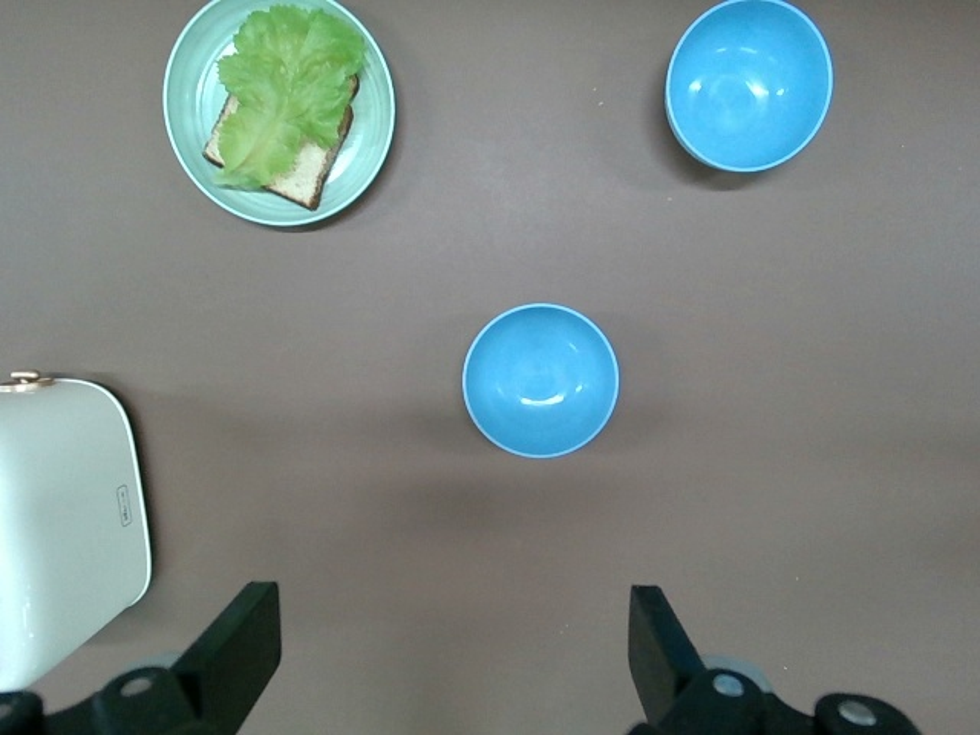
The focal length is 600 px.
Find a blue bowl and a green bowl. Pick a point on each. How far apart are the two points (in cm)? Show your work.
Blue bowl: pixel (751, 72), depth ≈ 51.0 cm
Green bowl: pixel (195, 95), depth ≈ 51.7 cm
Difference in the image plane ≈ 48.6 cm
Depth difference = 51.7 − 51.0 = 0.7 cm
Total distance = √(difference in the image plane² + depth difference²) = √(48.6² + 0.7²) = 48.6 cm
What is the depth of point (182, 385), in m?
0.567
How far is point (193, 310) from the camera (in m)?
0.556
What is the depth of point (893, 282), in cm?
54.6
